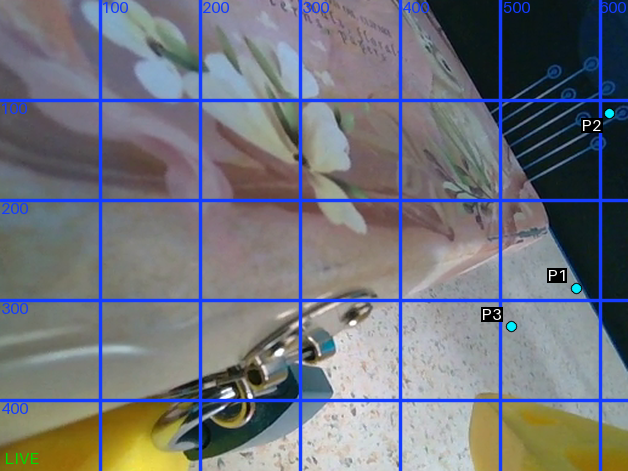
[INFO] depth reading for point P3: 32.4 cm
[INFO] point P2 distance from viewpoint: 58.0 cm
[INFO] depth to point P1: 52.2 cm
